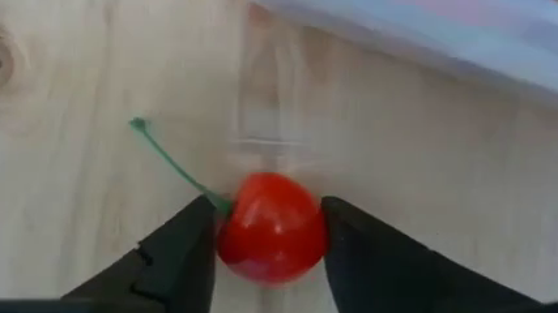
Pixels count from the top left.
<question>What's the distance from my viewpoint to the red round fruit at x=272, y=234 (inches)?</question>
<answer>3.8 in</answer>
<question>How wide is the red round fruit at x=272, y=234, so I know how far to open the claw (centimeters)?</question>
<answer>2.4 cm</answer>
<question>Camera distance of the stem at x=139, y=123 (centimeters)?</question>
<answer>11.0 cm</answer>
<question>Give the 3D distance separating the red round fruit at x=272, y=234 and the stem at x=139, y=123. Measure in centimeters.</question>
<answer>4.4 cm</answer>
